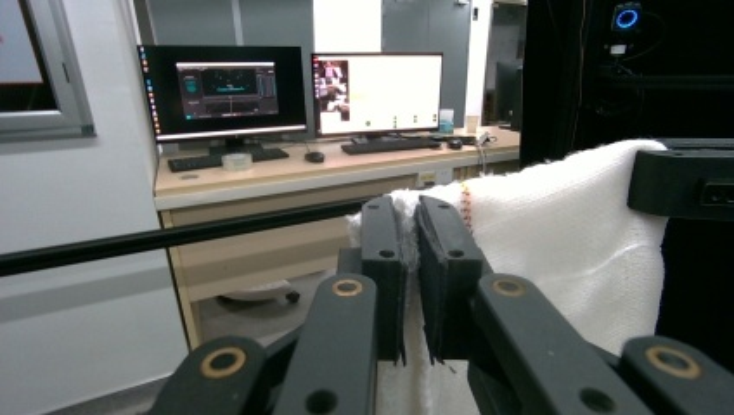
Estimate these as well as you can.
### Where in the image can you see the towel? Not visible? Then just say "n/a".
(556, 234)

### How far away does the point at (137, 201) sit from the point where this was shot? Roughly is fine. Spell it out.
one thousand seventy-six millimetres

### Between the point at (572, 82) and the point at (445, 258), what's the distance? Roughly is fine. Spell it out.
one thousand four hundred twenty-six millimetres

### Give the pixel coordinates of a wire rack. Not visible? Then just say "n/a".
n/a

